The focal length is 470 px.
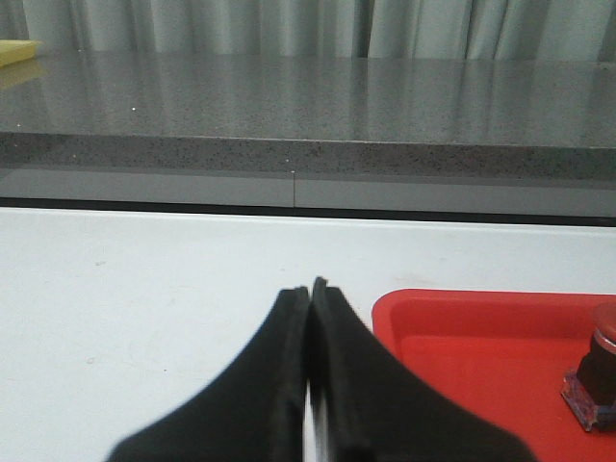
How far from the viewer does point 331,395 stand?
7.8 centimetres

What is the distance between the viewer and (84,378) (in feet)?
1.11

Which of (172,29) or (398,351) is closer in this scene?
(398,351)

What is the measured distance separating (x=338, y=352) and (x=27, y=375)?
1.114 feet

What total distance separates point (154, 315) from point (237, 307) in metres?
0.07

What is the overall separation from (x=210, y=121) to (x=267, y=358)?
53.5cm

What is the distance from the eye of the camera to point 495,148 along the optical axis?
1.678 feet

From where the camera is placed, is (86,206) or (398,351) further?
(86,206)

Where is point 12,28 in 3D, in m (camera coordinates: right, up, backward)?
(-0.708, 0.432, -1.133)

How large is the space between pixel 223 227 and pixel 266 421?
487 mm

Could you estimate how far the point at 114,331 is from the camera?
384 mm

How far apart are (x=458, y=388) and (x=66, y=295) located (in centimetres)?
33.7

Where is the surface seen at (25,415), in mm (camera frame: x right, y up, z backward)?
(-185, -134, -309)

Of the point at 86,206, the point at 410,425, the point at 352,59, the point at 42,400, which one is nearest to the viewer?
the point at 410,425

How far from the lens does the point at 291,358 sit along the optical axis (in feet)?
0.28

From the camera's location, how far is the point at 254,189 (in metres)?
0.56

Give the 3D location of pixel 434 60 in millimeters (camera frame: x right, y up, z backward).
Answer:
(284, 337, -1070)

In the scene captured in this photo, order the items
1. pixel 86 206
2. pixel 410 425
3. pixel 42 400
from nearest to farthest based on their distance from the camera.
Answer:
1. pixel 410 425
2. pixel 42 400
3. pixel 86 206

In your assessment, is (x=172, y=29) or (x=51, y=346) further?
(x=172, y=29)

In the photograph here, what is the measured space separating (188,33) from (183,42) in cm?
2.6

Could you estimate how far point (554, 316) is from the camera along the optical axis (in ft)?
1.22

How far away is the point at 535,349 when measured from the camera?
1.207 ft

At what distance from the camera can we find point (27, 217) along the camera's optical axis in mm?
562
